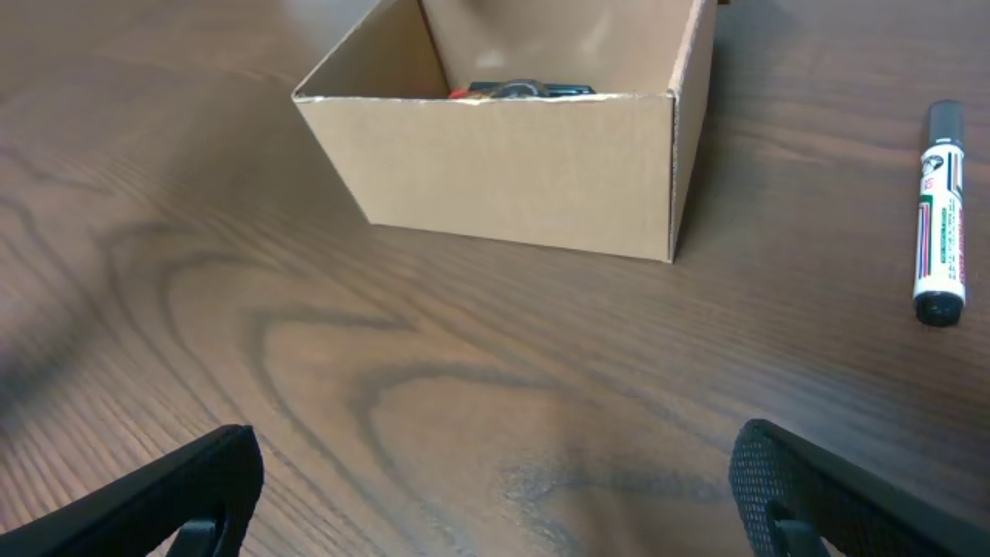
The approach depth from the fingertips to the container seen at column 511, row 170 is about 16.9 centimeters.
